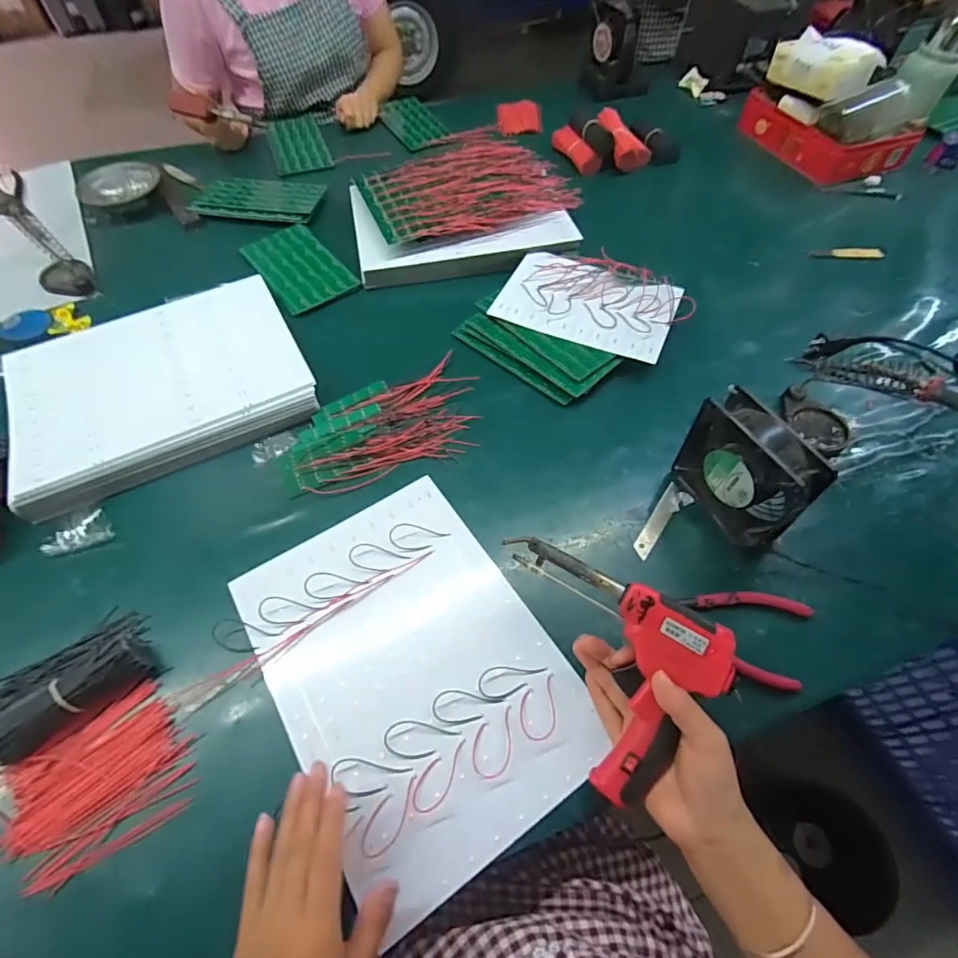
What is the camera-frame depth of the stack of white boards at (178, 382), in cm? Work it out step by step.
Opposite edges: (7, 483), (310, 368)
Actual size across the view ≈ 39.7 cm
Apparent size = sqrt((310 - 7)^2 + (483 - 368)^2) = 324 px
Focal length ≈ 500 px
Distance = focal length * actual size / apparent size = 500 * 39.7 / 324 = 61.3 cm
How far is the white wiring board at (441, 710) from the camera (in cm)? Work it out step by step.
Opposite edges: (320, 532), (498, 857)
Actual size across the view ≈ 33.4 cm
Apparent size = sqrt((498 - 320)^2 + (857 - 532)^2) = 371 px
Distance = focal length * actual size / apparent size = 500 * 33.4 / 371 = 45.0 cm
